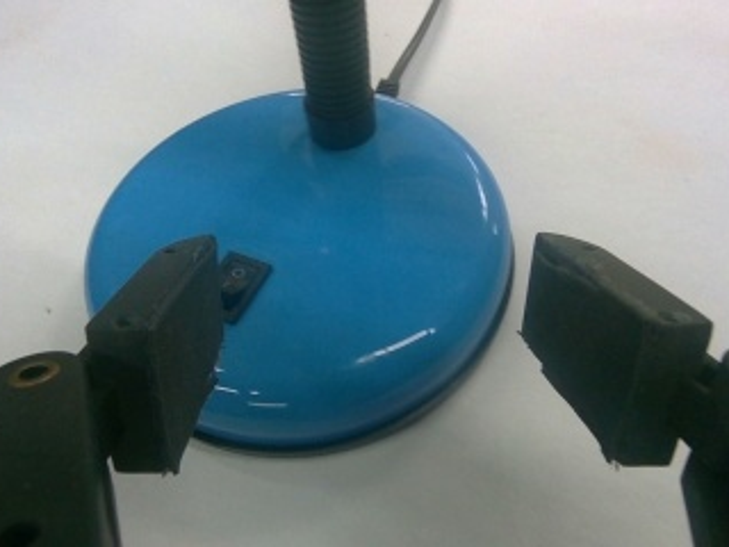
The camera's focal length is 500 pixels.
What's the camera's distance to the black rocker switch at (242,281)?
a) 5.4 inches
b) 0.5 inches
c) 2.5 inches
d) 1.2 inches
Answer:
a
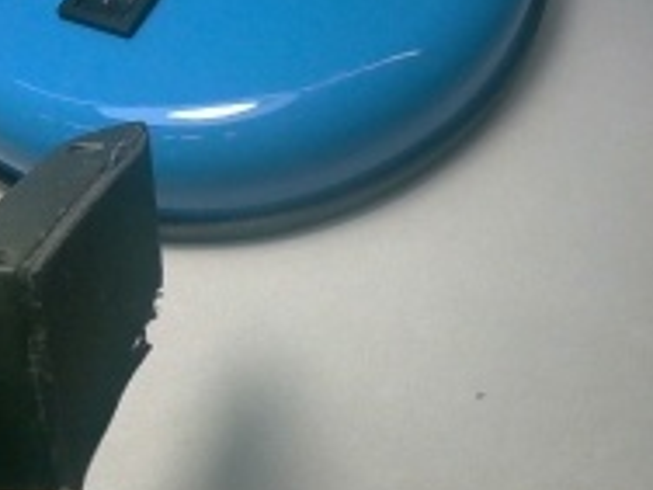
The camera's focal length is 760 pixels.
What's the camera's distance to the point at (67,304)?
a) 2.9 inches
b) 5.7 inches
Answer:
a
